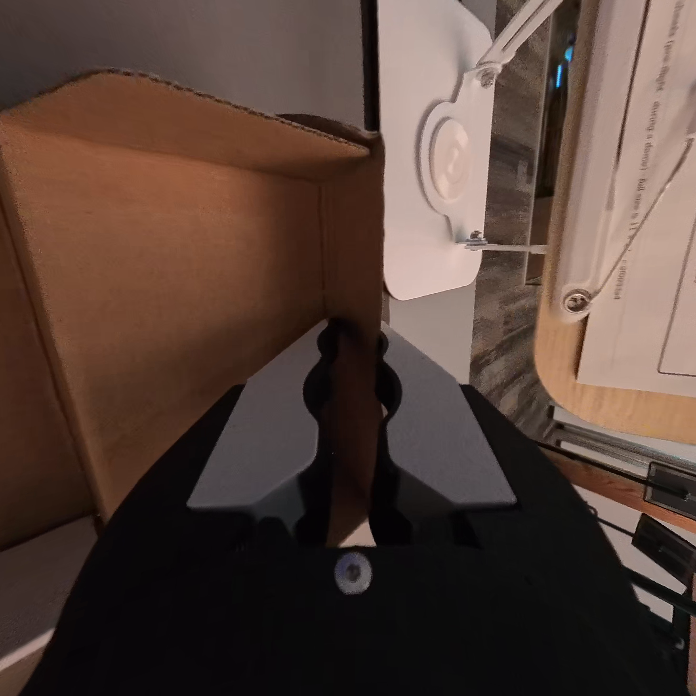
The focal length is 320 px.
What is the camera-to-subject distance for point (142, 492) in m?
0.07

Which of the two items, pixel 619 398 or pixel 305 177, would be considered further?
pixel 619 398

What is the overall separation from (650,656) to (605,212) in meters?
0.16

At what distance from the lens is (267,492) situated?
0.217 ft

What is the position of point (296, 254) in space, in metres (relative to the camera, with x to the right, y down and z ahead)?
(-0.022, -0.040, 0.139)

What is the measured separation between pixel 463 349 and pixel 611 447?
460.9 cm

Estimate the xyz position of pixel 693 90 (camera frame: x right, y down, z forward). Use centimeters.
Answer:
(13.9, -10.3, 12.4)

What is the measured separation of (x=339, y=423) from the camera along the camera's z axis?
16.0 centimetres

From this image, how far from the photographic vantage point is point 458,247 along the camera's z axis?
31.9 centimetres

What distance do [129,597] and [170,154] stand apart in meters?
0.11

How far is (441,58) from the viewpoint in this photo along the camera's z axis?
251 mm

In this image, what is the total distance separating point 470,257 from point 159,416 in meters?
0.32

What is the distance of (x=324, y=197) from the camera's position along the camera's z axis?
137 mm

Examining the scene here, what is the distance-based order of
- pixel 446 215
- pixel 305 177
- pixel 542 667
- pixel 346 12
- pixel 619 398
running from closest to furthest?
pixel 542 667
pixel 305 177
pixel 619 398
pixel 346 12
pixel 446 215

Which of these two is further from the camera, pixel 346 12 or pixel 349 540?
pixel 349 540

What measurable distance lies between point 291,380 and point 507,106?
231.0cm

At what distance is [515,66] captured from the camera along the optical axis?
1.73 metres

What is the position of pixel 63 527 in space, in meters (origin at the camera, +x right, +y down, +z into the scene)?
(-0.124, 0.079, 0.143)

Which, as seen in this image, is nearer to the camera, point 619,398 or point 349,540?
point 619,398

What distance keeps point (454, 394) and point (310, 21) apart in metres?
0.22

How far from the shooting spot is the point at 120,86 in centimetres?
6.8

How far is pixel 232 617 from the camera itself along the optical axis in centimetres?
4.6

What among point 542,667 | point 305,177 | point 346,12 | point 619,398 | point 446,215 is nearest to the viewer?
point 542,667
